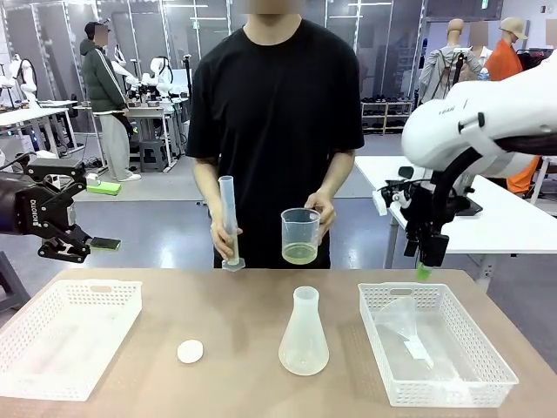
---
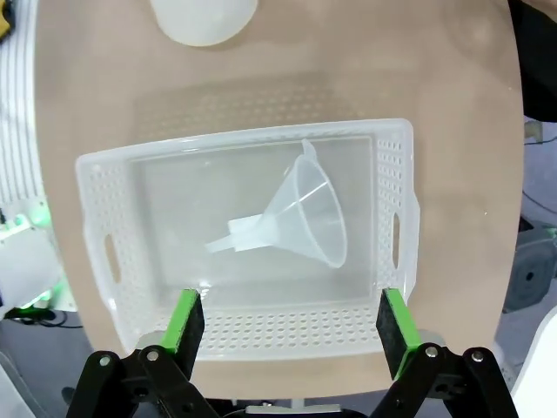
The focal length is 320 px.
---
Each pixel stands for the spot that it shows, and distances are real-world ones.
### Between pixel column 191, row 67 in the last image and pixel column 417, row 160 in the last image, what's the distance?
Straight line: 25.2cm.

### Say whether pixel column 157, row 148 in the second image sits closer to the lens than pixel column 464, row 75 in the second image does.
yes

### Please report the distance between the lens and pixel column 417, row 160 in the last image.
I'd estimate 30.6cm.

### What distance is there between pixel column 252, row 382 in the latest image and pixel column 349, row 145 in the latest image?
roughly 32.6cm

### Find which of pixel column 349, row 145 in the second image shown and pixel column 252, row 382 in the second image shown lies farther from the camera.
My answer is pixel column 252, row 382 in the second image shown.

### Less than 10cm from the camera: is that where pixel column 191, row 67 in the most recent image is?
no

